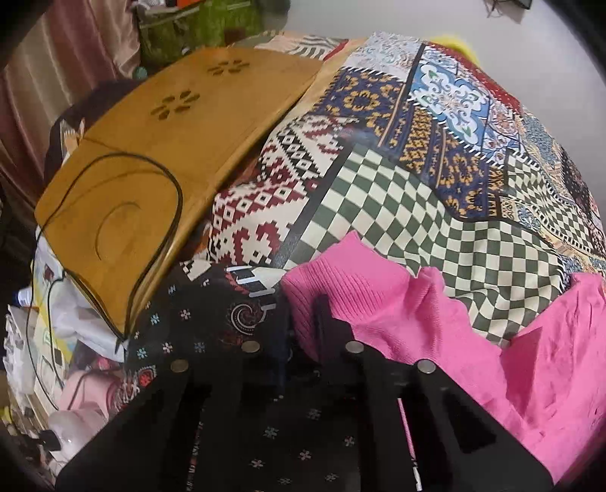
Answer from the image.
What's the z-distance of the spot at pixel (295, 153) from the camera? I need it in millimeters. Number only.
181
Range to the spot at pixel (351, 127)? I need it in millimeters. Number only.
205
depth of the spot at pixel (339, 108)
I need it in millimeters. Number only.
226
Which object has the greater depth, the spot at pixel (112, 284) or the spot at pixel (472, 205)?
spot at pixel (472, 205)
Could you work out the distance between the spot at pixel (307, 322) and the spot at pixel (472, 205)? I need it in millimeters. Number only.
237
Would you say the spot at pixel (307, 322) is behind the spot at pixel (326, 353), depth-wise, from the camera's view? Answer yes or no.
Yes.
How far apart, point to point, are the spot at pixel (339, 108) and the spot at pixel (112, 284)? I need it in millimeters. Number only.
292
